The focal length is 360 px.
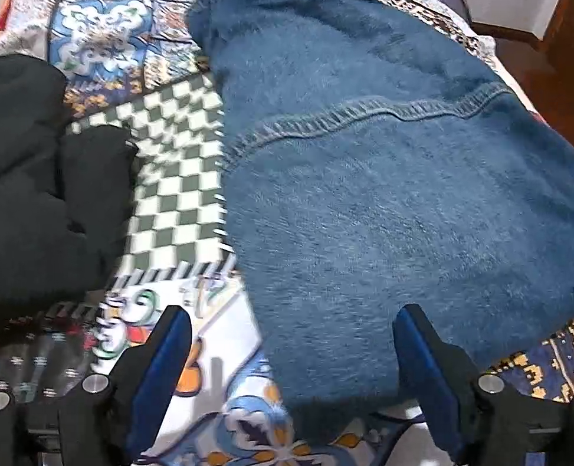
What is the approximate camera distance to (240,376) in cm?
16.5

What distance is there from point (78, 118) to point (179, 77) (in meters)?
0.11

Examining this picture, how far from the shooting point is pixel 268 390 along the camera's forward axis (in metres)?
0.16

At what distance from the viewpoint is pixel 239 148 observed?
0.568 ft

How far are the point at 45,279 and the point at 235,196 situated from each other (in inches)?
4.74

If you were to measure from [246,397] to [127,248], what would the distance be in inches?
4.78

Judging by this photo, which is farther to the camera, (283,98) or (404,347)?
(283,98)

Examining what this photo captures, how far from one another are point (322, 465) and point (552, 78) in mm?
2128

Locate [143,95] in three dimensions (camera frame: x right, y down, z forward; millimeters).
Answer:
(-132, -125, 297)

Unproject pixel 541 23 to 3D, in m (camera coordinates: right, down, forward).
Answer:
(1.474, -1.193, 1.440)

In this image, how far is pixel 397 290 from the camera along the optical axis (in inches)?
5.61

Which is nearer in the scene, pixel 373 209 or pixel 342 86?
pixel 373 209

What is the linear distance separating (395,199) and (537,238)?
8.6 centimetres

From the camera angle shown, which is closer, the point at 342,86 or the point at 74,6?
the point at 342,86

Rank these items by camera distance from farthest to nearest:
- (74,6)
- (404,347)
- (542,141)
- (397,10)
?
(74,6) > (397,10) > (542,141) > (404,347)

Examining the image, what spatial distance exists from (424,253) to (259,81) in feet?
0.41

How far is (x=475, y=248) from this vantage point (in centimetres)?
15.1

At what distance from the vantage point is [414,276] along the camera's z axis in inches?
5.73

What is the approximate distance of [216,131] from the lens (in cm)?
26.6

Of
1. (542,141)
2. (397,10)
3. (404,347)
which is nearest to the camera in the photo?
(404,347)

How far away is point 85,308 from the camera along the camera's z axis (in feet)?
0.73

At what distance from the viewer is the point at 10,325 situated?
197 millimetres

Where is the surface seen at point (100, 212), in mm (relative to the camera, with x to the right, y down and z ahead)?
(-118, -12, 208)
